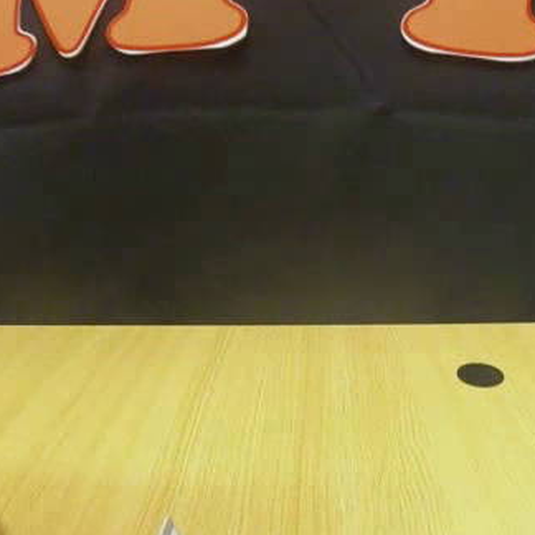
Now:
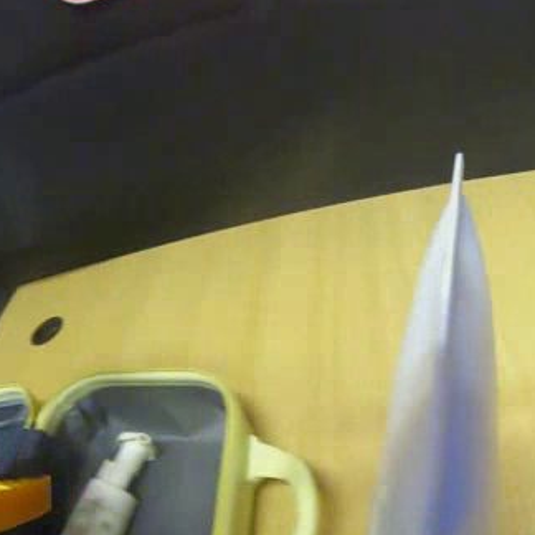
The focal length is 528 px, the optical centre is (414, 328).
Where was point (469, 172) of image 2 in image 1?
[258, 311]
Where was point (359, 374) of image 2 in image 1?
[59, 466]
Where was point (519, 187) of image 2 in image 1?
[307, 337]
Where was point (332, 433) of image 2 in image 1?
[18, 499]
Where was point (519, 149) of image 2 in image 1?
[313, 300]
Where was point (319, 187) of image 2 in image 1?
[119, 300]
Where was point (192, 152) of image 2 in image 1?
[22, 241]
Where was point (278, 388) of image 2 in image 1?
[2, 460]
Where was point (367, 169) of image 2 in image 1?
[161, 291]
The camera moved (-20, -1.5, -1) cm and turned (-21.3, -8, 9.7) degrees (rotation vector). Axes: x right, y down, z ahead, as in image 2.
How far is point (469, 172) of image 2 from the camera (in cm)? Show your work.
Same point in image 1: (258, 311)
Lens distortion: too large to triangulate
Depth ≈ 63.7 cm
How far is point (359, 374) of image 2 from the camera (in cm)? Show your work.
Same point in image 1: (59, 466)
Lens distortion: too large to triangulate
Depth ≈ 47.6 cm
